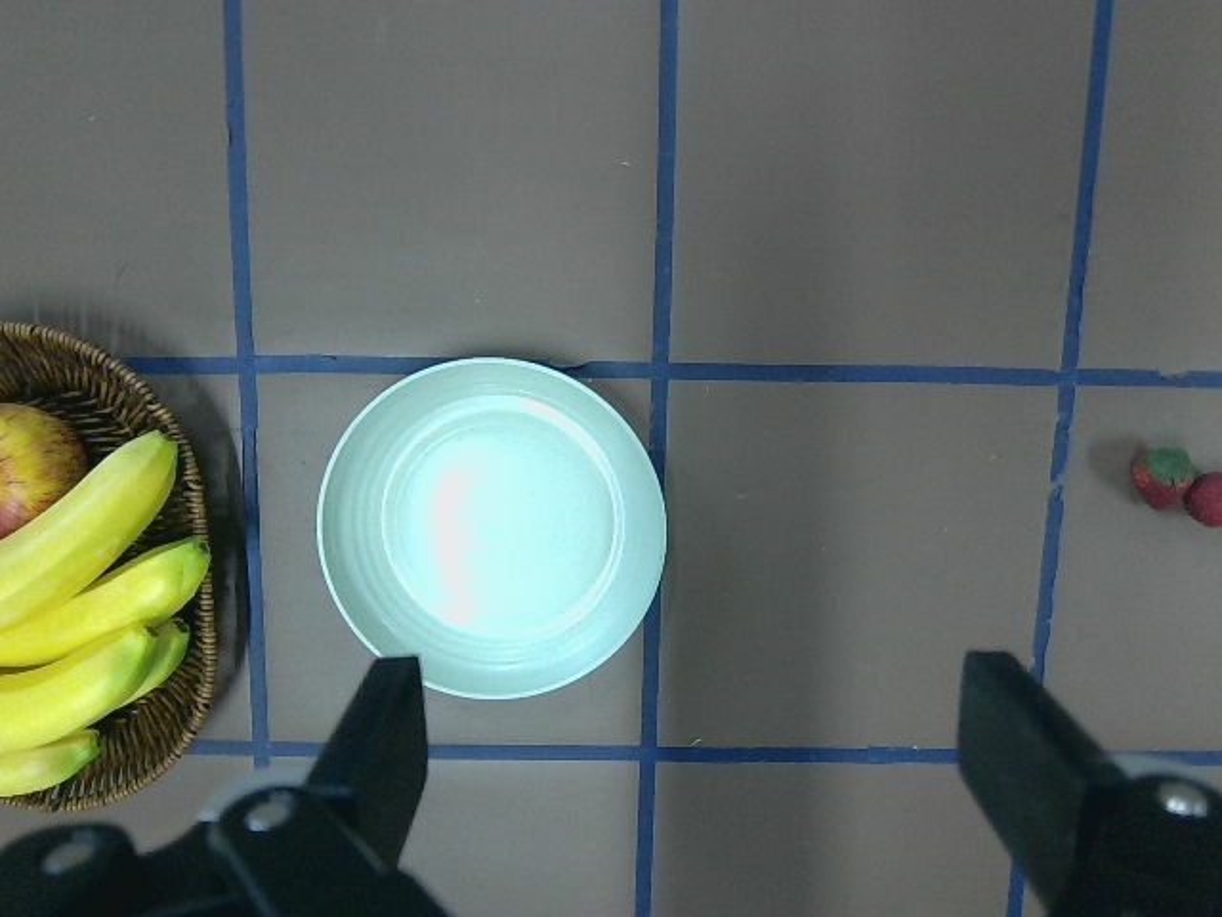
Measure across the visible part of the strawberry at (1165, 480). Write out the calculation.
Physical span ≈ 3.1 cm
Edge pixels: (1152, 452), (1176, 501)
Span in the image = √((1176 - 1152)² + (501 - 452)²) = 55 px
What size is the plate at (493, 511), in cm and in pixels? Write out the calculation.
Physical span ≈ 19.6 cm
Edge pixels: (317, 528), (665, 528)
Span in the image = 665 - 317 = 348 px
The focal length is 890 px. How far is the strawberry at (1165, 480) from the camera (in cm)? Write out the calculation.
Distance = focal length × physical span / span in the image = 890 × 3.1 / 55 = 50.2 cm
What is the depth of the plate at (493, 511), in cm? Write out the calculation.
Distance = focal length × physical span / span in the image = 890 × 19.6 / 348 = 50.1 cm
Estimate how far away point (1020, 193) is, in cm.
50.4
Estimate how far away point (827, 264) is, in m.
0.508
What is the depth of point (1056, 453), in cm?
52.7
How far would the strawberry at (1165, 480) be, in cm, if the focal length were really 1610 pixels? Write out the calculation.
Distance = focal length × physical span / span in the image = 1610 × 3.1 / 55 = 90.7 cm
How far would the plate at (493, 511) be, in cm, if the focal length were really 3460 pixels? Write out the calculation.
Distance = focal length × physical span / span in the image = 3460 × 19.6 / 348 = 194.9 cm
